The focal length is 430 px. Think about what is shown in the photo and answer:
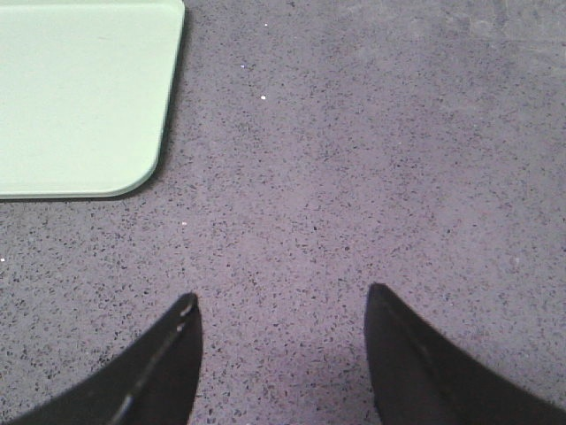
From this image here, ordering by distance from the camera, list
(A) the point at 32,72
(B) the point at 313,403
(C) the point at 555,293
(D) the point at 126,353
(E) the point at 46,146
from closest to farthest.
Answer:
1. (D) the point at 126,353
2. (B) the point at 313,403
3. (C) the point at 555,293
4. (E) the point at 46,146
5. (A) the point at 32,72

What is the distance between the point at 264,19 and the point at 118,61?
0.157 m

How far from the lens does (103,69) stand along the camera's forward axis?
0.413 metres

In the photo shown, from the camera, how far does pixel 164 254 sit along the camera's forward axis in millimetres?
303

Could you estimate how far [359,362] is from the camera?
0.260 metres

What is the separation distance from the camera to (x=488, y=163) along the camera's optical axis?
1.134 ft

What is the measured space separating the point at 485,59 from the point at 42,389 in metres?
0.445

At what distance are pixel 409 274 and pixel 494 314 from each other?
5.6cm

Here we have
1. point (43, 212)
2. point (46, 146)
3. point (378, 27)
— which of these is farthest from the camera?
point (378, 27)

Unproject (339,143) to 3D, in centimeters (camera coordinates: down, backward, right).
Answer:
(-4.8, -36.0, 4.9)

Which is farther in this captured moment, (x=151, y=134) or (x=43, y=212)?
(x=151, y=134)

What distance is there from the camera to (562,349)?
263 mm

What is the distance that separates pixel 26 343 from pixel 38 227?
0.279 ft

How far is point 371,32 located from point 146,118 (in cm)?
24.3

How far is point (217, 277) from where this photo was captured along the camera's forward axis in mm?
292

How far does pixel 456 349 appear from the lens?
0.082 m

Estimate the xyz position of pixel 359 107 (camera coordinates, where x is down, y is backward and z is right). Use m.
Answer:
(-0.083, -0.384, 0.070)

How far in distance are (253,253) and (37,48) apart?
0.315 metres

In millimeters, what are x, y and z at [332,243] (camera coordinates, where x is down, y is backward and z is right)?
(29, -306, 37)

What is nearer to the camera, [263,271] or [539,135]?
[263,271]

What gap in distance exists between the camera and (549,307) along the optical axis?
277 mm

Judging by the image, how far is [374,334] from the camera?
10.3 cm

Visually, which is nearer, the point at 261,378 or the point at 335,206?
the point at 261,378
